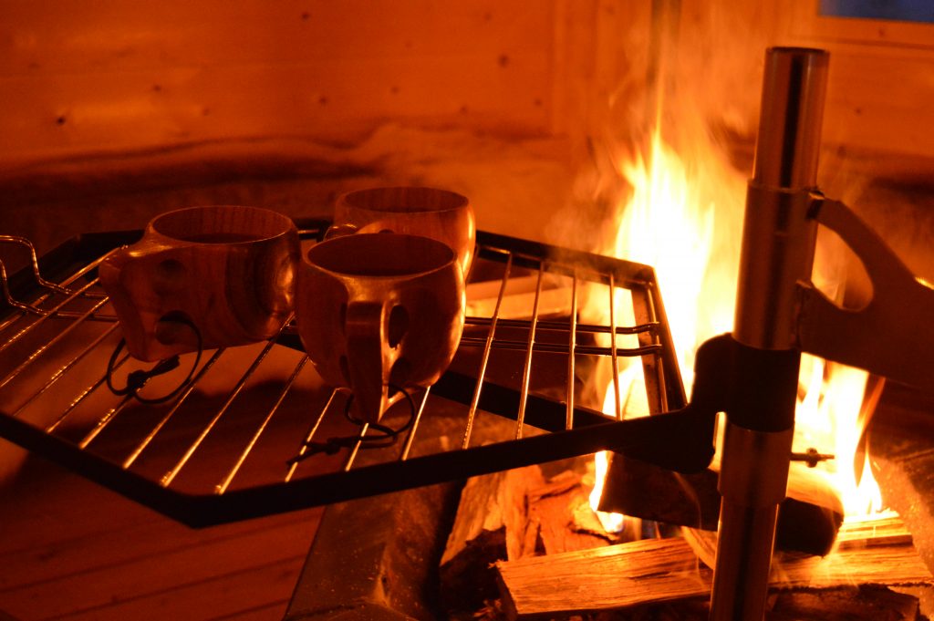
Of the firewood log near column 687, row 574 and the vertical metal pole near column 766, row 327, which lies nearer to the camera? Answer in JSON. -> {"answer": "vertical metal pole"}
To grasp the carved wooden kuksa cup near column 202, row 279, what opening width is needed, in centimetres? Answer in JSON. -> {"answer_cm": 8}
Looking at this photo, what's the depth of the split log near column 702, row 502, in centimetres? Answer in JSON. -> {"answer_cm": 109}
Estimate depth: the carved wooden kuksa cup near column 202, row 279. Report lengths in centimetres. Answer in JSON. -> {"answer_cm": 78}
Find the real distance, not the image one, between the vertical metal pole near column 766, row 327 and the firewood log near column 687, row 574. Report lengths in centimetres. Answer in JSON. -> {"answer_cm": 40}
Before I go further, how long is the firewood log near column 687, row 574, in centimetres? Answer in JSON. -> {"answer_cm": 33}
